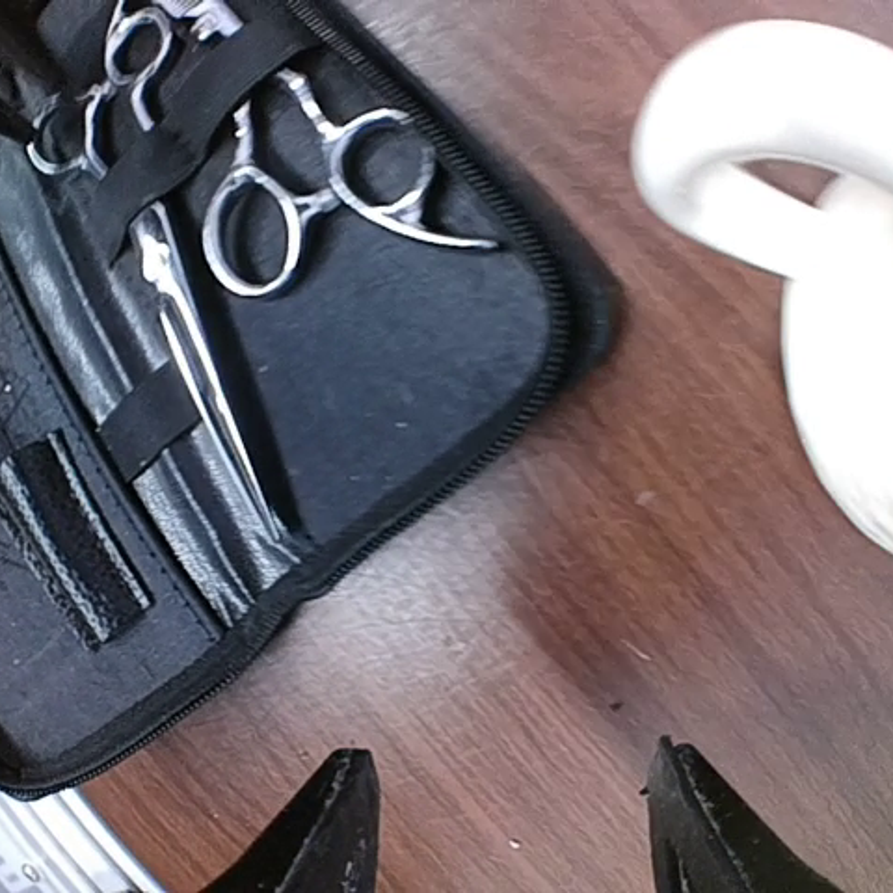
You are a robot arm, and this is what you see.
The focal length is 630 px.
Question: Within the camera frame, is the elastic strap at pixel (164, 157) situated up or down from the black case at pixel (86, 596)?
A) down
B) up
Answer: B

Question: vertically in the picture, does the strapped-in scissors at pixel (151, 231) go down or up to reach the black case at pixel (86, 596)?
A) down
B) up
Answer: A

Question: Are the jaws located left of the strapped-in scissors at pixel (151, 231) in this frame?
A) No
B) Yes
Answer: A

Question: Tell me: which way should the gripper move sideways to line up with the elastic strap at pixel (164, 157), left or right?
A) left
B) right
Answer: A

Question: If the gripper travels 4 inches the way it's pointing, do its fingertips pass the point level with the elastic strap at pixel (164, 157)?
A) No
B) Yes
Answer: B

